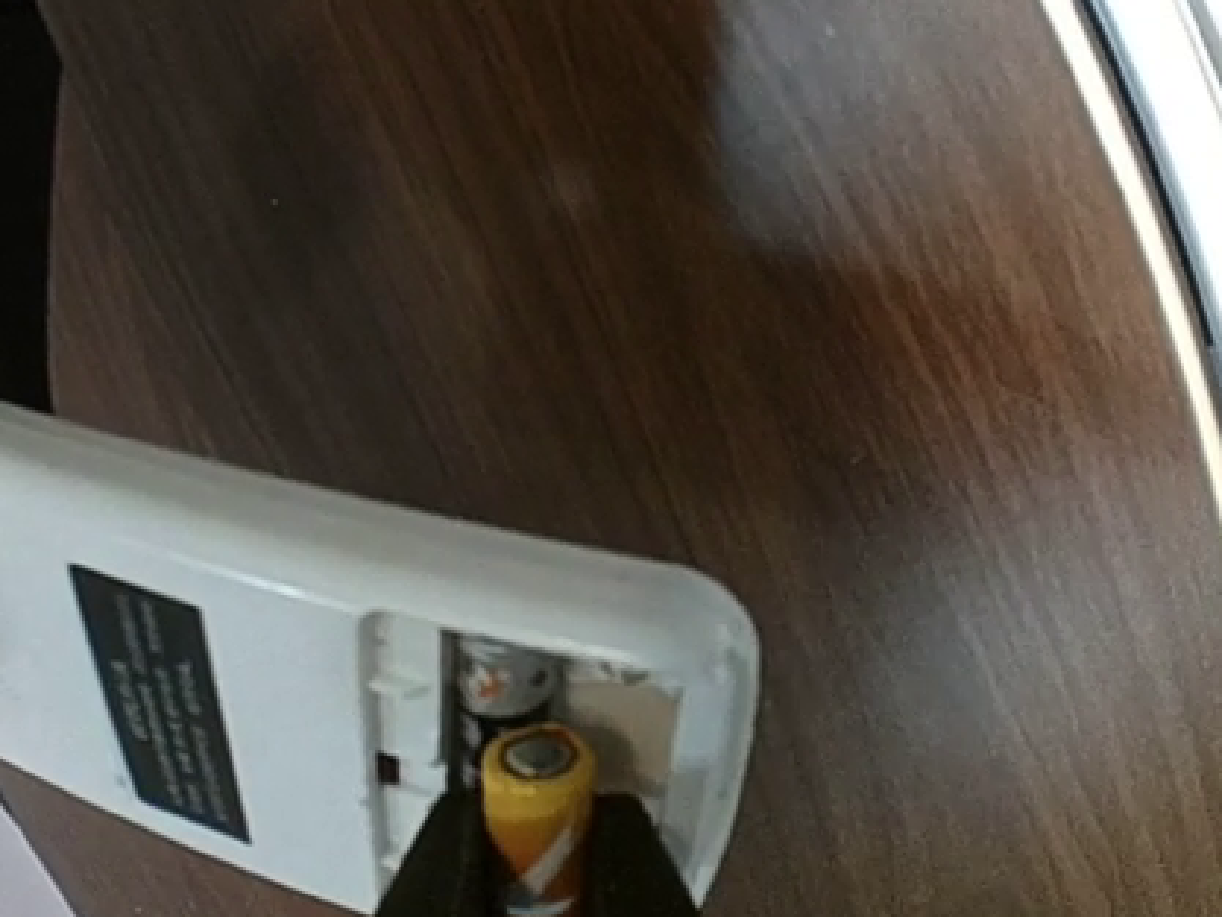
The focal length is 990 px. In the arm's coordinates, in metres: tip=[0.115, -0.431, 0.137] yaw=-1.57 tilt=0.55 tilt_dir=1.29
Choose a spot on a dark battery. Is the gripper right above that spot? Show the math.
Dark battery: at (499, 681)
Where the gripper would land: (850, 432)
Gap right in the image ~ -0.001 m
Gap up in the image ~ 0.023 m, ignoring height (the point only appears below the landing spot because of the viewpoint)
Image right, in the arm's axes = (cos(yaw), sin(yaw)) = (cos(-1.57), sin(-1.57)) = (0.001, -1.000)
Image up, in the arm's axes = (-sin(yaw), cos(yaw)) = (1.000, 0.001)
Move = gap right * image right + gap up * image up = -0.001 * (0.001, -1.000) + 0.023 * (1.000, 0.001) = (0.023, 0.001) m
Target = tip + move = (0.115, -0.431) + (0.023, 0.001) = (0.138, -0.430) m
Length of the move = sqrt(0.023**2 + 0.001**2) = 0.023 m
Lined up (within 0.02 m)? 0.023 >= 0.02, so no
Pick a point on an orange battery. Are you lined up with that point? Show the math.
Orange battery: at (540, 769)
Where the gripper would land: (850, 432)
Gap right in the image ~ 0.005 m, ignoring height (the point only appears left of the landing spot because of the viewpoint)
Gap up in the image ~ 0.018 m, ignoring height (the point only appears below the landing spot because of the viewpoint)
Image right, in the arm's axes = (cos(yaw), sin(yaw)) = (cos(-1.57), sin(-1.57)) = (0.001, -1.000)
Image up, in the arm's axes = (-sin(yaw), cos(yaw)) = (1.000, 0.001)
Move = gap right * image right + gap up * image up = 0.005 * (0.001, -1.000) + 0.018 * (1.000, 0.001) = (0.018, -0.005) m
Target = tip + move = (0.115, -0.431) + (0.018, -0.005) = (0.133, -0.436) m
Length of the move = sqrt(0.018**2 + (-0.005)**2) = 0.019 m
Lined up (within 0.02 m)? 0.019 < 0.02, so yes
